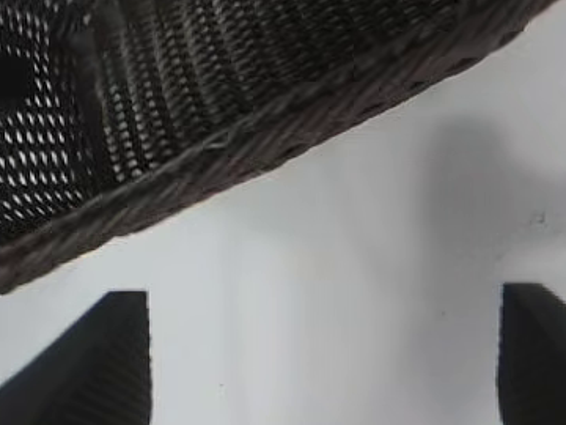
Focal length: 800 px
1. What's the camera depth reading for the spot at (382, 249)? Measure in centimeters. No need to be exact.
37
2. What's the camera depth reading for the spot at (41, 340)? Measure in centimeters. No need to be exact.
47
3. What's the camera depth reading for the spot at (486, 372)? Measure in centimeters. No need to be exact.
34
